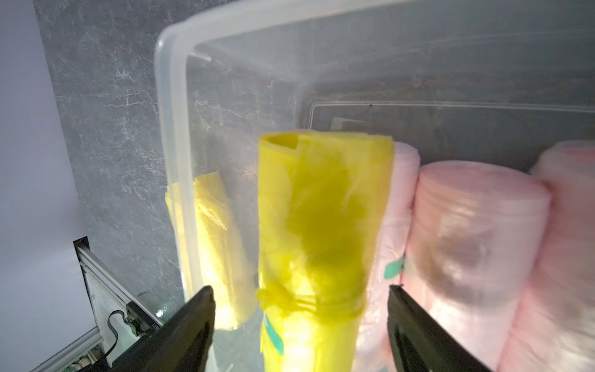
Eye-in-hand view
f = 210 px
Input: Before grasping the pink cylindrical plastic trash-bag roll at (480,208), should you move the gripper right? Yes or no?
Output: yes
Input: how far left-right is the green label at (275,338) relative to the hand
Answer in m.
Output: Best guess: 0.010 m left.
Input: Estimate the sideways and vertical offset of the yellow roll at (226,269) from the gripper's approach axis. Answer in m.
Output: You'd move 0.066 m left and 0.060 m down.
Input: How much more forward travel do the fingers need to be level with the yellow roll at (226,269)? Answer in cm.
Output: I'd say 7.1 cm.
